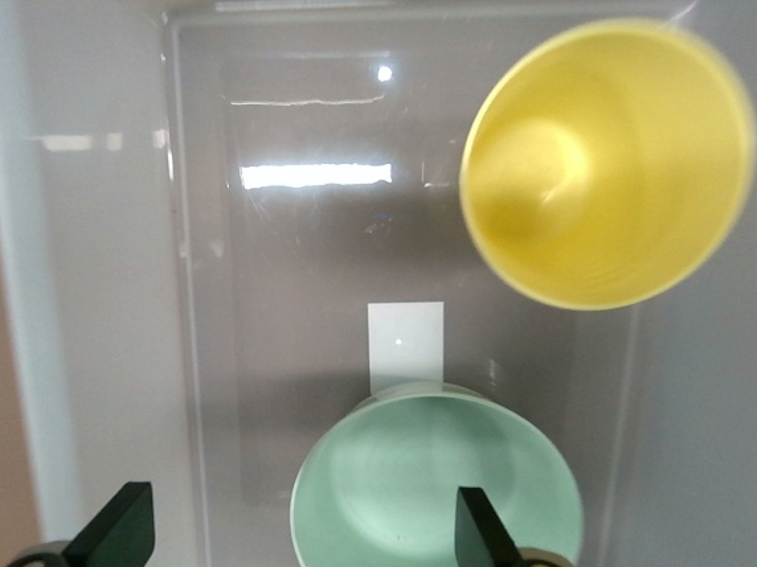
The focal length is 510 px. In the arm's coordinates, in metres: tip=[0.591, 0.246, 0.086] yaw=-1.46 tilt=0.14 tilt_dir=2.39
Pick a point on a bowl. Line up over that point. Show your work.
Bowl: pixel (428, 506)
Where the gripper would land: (331, 434)
Gap right in the image ≈ 0.045 m
Gap up in the image ≈ -0.048 m
Image right, in the arm's axes = (cos(yaw), sin(yaw)) = (cos(-1.46), sin(-1.46)) = (0.111, -0.994)
Image up, in the arm's axes = (-sin(yaw), cos(yaw)) = (0.994, 0.111)
Move = gap right × image right + gap up × image up = 0.045 × (0.111, -0.994) + (-0.048) × (0.994, 0.111) = (-0.043, -0.050) m
Goal = tip + move = (0.591, 0.246) + (-0.043, -0.050) = (0.548, 0.196) m
Distance to move = √((-0.043)² + (-0.050)²) = 0.066 m
Lined up before moving (within 0.02 m)? 0.066 ≥ 0.02, so no
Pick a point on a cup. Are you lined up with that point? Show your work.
Cup: pixel (606, 163)
Where the gripper would land: (331, 434)
Gap right in the image ≈ 0.110 m
Gap up in the image ≈ 0.115 m
Image right, in the arm's axes = (cos(yaw), sin(yaw)) = (cos(-1.46), sin(-1.46)) = (0.111, -0.994)
Image up, in the arm's axes = (-sin(yaw), cos(yaw)) = (0.994, 0.111)
Move = gap right × image right + gap up × image up = 0.110 × (0.111, -0.994) + 0.115 × (0.994, 0.111) = (0.127, -0.097) m
Goal = tip + move = (0.591, 0.246) + (0.127, -0.097) = (0.718, 0.149) m
Distance to move = √(0.127² + (-0.097)²) = 0.160 m
Lined up (within 0.02 m)? 0.160 ≥ 0.02, so no
